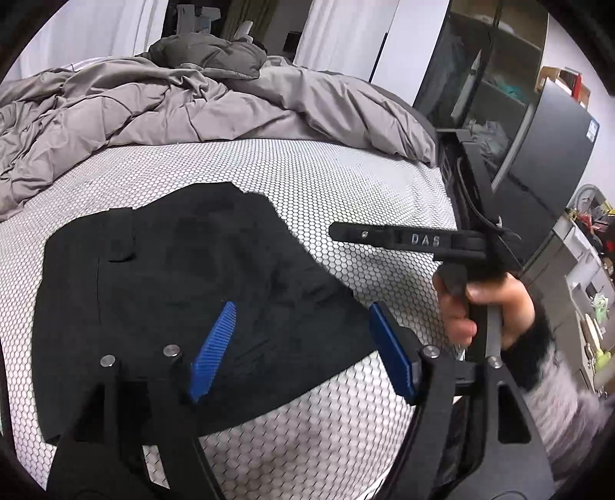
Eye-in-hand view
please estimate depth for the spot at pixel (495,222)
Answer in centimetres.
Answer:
13.6cm
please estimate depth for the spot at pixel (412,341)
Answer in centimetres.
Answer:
7.6cm
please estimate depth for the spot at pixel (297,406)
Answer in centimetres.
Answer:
14.7cm
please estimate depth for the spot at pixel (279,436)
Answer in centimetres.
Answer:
12.6cm
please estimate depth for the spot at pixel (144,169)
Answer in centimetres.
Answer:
34.2cm
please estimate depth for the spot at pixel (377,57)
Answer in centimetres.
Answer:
154.2cm
